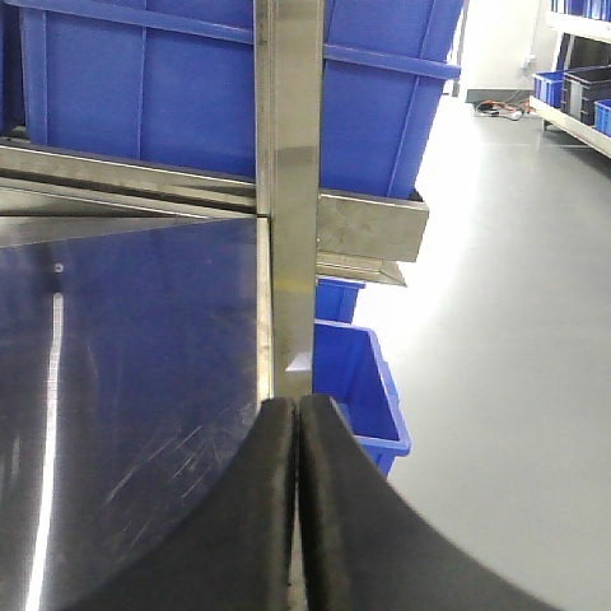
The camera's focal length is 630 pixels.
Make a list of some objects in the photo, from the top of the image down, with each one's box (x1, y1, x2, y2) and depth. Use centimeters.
1. blue plastic bin: [9, 0, 461, 199], 68.8 cm
2. blue plastic bin: [313, 321, 411, 475], 129.3 cm

